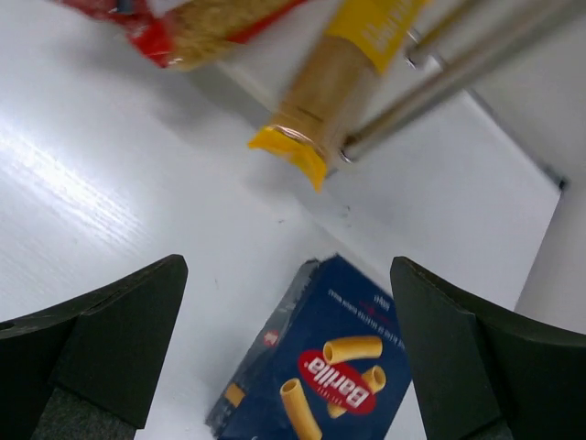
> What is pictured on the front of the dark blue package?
The front shows several pale yellow, tube-shaped pieces of pasta around a red oval logo.
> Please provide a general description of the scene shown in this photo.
A dark blue Barilla package lies on a white surface between two black gripper fingers. Above it are metal rods and two other packages, one with yellow ends and one with red parts. The rods and the upper packages appear somewhat blurred.
> Find the real distance, not the image one, between the shelf leg near (431,101) and the spot at pixel (393,115).
around 0.039 metres
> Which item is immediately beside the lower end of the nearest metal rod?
The package with yellow ends
> What's the distance from my viewpoint to the spot at pixel (66,136)?
around 0.341 metres
> Check whether the distance from the camera to the shelf leg near (431,101) exceeds 0.2 metres. (yes/no)
yes
